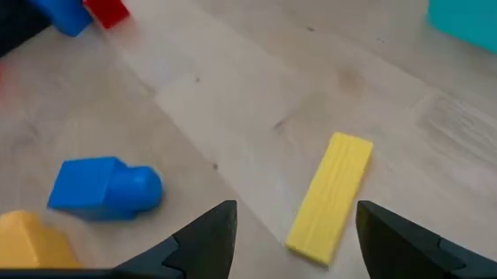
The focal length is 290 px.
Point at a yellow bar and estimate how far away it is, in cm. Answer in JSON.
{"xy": [331, 197], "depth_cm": 15.0}
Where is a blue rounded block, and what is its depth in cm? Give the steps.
Pixel: (107, 186)
Edges: (52, 188), (162, 188)
Size in the image = 162 - 52 = 110 px
Actual size ~ 6.2 cm
Depth = focal length * actual size / size in the image = 290 * 6.2 / 110 = 16.3 cm
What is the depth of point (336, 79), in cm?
20.4
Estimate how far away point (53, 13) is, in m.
0.29
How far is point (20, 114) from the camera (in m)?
0.26
